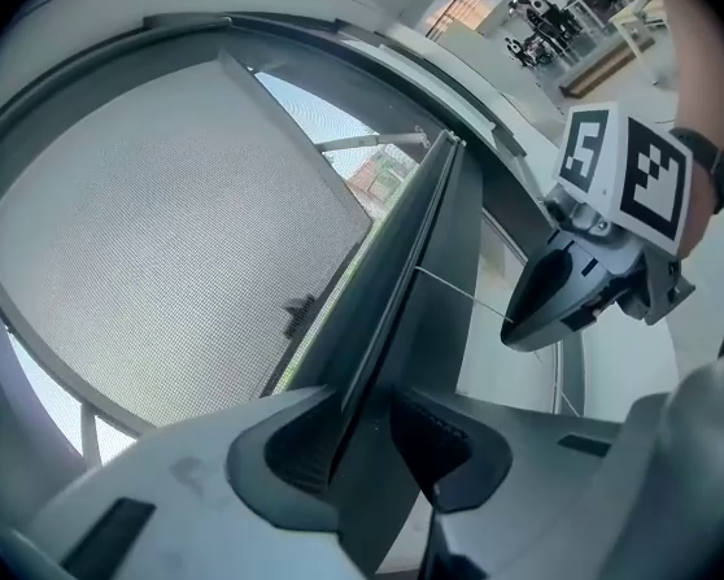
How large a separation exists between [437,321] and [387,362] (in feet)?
0.173

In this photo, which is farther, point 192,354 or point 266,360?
point 266,360

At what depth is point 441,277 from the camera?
15.1 cm

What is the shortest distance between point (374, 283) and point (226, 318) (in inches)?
14.84

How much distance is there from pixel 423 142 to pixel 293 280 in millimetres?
460

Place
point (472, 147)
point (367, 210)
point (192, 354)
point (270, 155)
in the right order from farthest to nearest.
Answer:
1. point (367, 210)
2. point (270, 155)
3. point (472, 147)
4. point (192, 354)

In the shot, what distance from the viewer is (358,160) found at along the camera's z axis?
49.7 centimetres

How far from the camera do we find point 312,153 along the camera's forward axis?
20.03 inches

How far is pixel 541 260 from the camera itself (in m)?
0.136

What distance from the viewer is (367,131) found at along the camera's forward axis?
1.412 feet

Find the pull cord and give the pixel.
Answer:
(470, 296)

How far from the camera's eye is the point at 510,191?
39.3cm

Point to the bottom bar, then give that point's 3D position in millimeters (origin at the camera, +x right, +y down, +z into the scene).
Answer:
(401, 297), at (26, 5, 129)

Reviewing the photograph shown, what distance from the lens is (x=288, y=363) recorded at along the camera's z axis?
426 mm

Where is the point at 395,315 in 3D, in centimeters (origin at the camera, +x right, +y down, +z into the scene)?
(2.1, 1.7, 12.4)

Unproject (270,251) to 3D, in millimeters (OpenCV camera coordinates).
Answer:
(-218, -92, 440)

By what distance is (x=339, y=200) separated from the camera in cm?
59.2

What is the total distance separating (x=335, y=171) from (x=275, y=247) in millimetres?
304

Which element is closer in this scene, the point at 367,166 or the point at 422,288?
the point at 422,288
